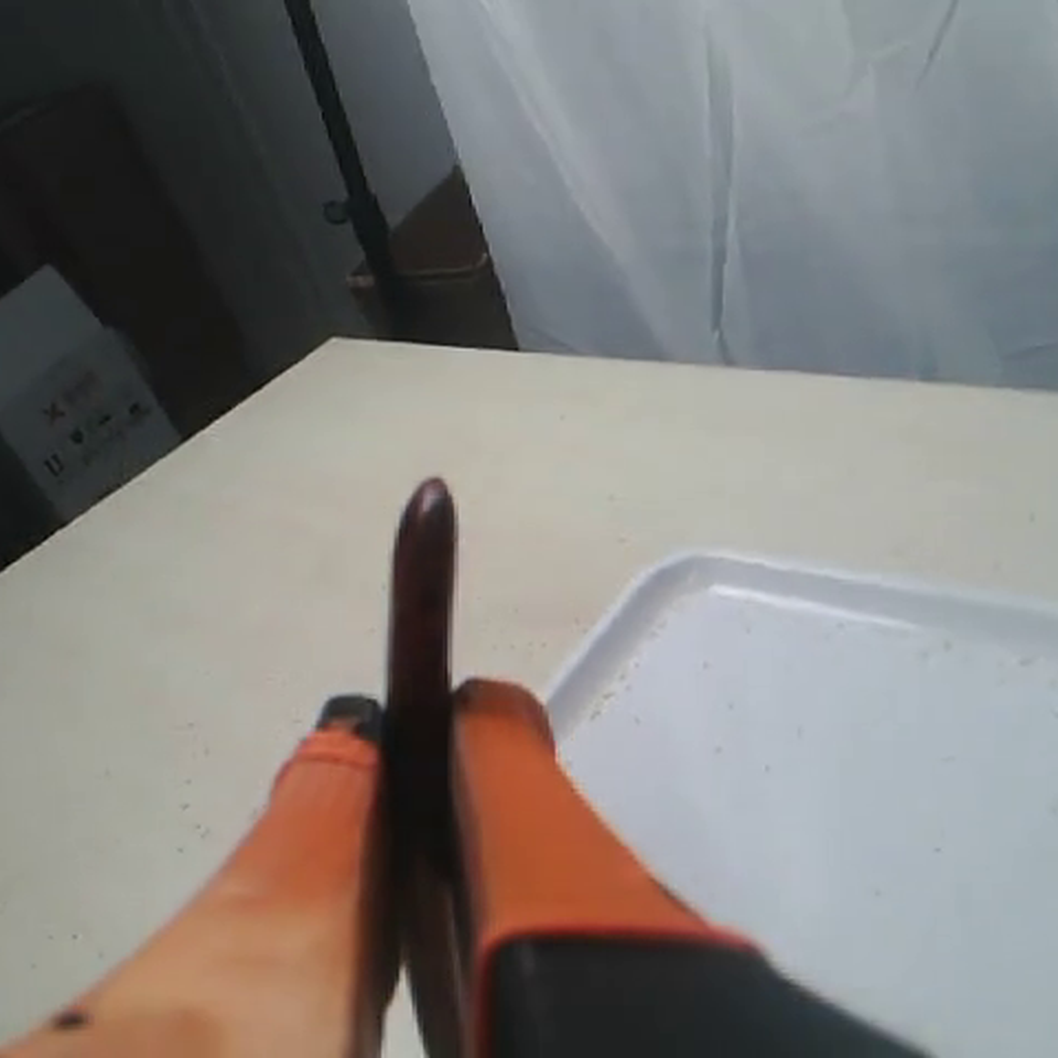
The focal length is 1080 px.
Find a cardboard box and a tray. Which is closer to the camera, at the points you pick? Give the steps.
Cardboard box: at (62, 386), depth ≈ 144.0 cm
Tray: at (865, 765), depth ≈ 35.3 cm
Depths: 35.3 < 144.0
Closer to the camera: tray
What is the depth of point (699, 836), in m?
0.35
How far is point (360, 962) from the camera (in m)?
0.07
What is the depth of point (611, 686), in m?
0.42
